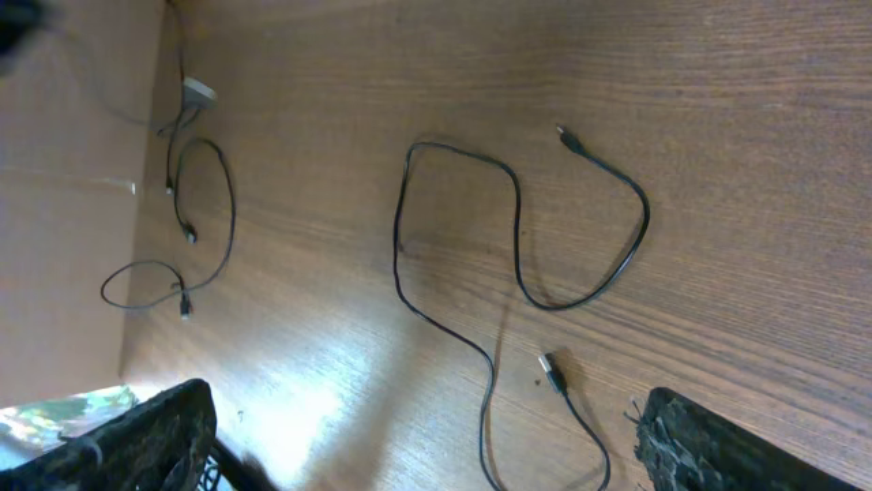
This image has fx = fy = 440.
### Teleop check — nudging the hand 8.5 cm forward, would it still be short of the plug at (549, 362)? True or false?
True

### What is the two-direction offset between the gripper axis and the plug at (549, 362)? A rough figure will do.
Right: 9 cm, down: 15 cm

